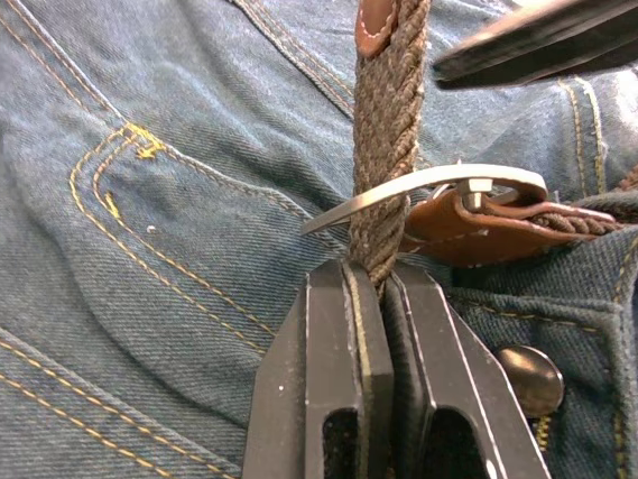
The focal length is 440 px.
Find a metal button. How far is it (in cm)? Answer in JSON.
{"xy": [533, 375], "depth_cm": 8.3}
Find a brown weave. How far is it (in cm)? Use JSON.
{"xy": [389, 79], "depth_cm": 8.0}
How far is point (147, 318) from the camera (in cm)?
10.1
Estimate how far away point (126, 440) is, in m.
0.09
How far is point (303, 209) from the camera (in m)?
0.13
